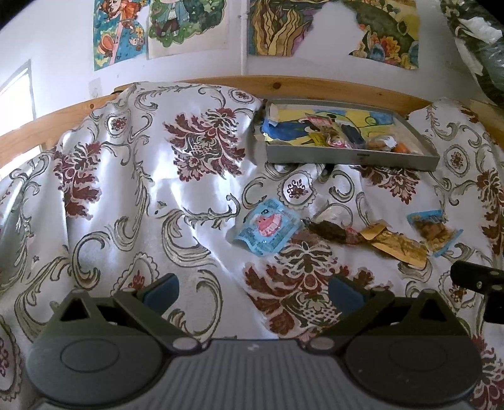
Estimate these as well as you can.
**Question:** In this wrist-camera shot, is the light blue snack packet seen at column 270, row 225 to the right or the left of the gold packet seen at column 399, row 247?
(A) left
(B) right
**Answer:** (A) left

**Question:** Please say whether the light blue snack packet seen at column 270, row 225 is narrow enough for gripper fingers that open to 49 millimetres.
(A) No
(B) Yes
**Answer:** (A) No

